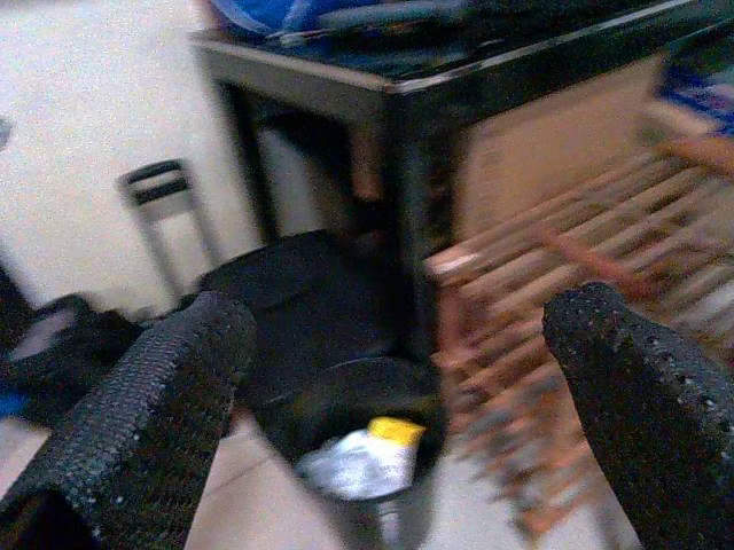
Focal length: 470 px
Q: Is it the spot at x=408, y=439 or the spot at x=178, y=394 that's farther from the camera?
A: The spot at x=408, y=439 is more distant.
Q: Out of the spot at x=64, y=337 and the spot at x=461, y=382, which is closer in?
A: The spot at x=461, y=382 is closer to the camera.
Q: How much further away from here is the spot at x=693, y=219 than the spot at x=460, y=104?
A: The spot at x=693, y=219 sits 102 millimetres further back.
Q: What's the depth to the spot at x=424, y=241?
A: It's 590 millimetres away.
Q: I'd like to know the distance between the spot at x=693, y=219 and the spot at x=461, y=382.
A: That's roughly 388 millimetres.
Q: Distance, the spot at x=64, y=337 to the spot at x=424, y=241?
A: It's about 698 millimetres.
